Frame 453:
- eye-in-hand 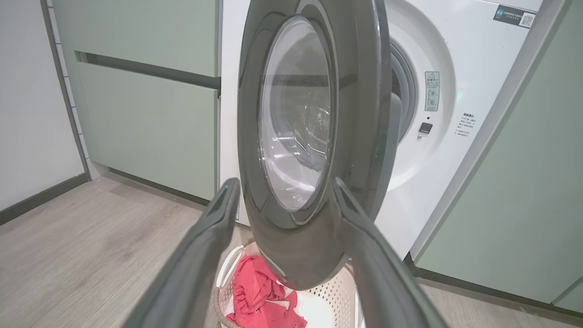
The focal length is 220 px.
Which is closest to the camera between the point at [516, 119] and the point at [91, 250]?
the point at [516, 119]
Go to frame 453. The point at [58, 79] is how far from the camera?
70.9 cm
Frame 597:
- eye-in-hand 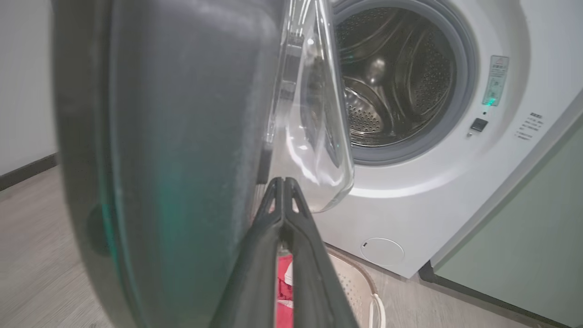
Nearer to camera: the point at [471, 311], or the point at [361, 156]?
the point at [361, 156]
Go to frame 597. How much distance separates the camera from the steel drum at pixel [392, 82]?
43.6 cm
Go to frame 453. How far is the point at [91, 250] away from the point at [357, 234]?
87.9 cm
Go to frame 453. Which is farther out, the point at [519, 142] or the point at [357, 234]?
the point at [519, 142]
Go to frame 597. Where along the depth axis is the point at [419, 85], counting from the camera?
41.8 cm
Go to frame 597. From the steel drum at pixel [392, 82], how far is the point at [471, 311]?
70.2 cm
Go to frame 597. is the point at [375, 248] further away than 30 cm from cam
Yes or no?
yes
